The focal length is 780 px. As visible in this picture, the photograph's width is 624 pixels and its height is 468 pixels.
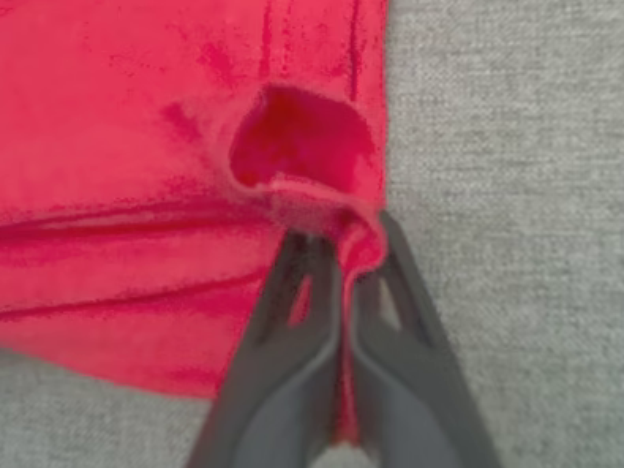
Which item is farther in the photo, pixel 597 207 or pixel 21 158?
pixel 21 158

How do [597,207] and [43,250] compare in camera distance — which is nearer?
[597,207]

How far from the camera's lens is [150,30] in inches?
5.95

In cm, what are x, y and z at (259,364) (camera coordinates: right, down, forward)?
(-0.5, 1.3, 8.0)

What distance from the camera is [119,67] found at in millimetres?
151

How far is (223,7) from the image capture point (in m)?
0.146

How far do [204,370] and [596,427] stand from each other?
0.209 feet

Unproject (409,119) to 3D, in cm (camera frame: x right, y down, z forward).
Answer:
(1.7, -2.0, 13.6)

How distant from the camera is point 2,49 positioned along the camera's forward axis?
0.160m

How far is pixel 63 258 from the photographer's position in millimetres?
144

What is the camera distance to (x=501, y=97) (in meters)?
0.131

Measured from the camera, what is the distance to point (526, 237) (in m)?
0.126

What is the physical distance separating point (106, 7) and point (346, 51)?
54mm

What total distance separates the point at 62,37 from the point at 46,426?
7.7 centimetres

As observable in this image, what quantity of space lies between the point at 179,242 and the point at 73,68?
46mm

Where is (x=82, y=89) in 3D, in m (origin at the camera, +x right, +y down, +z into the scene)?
(-0.046, -0.029, 0.152)

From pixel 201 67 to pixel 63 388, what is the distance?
66 millimetres

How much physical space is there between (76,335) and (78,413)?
0.015 m

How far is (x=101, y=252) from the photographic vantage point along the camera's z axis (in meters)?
0.142

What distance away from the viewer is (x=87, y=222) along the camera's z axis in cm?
14.1
